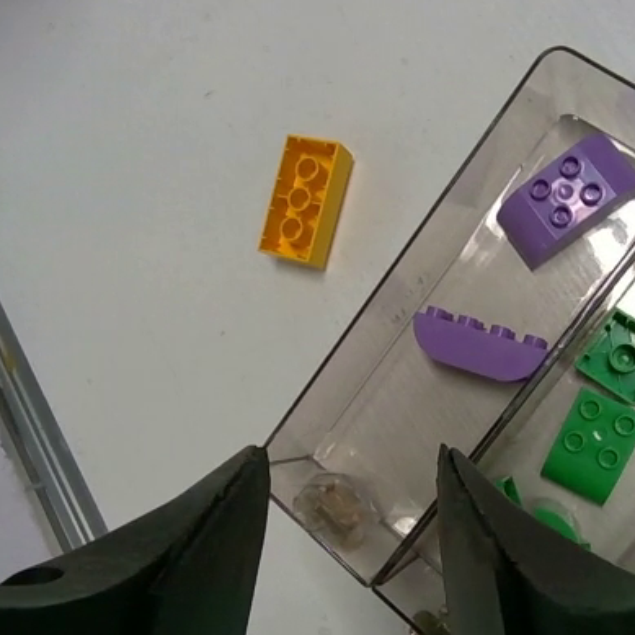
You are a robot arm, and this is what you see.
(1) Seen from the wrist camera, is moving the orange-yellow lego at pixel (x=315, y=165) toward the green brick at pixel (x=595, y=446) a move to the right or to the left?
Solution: right
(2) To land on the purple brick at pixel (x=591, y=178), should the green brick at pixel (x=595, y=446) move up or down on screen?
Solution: up
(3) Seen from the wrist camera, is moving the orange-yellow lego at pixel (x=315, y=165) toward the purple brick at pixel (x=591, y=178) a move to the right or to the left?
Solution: right
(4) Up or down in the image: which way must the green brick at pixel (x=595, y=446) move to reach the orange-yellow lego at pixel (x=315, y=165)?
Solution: up
